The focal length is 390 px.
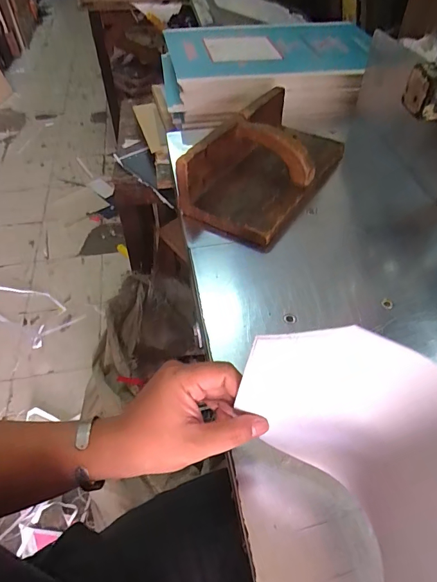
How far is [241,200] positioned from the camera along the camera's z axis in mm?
615

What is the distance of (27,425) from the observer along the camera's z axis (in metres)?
0.352

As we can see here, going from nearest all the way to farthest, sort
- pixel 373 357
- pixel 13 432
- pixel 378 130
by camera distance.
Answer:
1. pixel 373 357
2. pixel 13 432
3. pixel 378 130

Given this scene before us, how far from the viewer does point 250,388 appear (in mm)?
319

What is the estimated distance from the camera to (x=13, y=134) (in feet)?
7.064

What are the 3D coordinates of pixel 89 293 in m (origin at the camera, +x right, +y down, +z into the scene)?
(-0.552, 0.010, 1.675)

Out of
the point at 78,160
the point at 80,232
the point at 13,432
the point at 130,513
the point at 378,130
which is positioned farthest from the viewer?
the point at 78,160

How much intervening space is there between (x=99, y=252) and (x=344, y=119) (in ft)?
4.090

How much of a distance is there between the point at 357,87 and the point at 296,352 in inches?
29.83

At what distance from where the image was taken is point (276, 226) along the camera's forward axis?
0.584 m

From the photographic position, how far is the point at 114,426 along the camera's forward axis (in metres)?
0.337

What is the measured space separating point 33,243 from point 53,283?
28.4 cm

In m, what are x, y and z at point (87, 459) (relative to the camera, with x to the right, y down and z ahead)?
(-0.110, 0.141, 0.327)

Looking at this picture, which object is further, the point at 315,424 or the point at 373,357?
the point at 315,424

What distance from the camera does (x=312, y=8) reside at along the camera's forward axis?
138.4 centimetres

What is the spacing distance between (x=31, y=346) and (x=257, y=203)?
1.151 meters

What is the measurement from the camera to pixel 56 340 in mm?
1447

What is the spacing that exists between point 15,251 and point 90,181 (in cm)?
58.3

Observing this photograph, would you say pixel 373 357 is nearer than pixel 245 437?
Yes

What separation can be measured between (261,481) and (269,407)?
0.157 m

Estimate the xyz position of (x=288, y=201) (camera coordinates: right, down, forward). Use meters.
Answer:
(0.109, -0.139, 0.607)

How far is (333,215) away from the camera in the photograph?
61.5 centimetres

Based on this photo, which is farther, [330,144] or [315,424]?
[330,144]
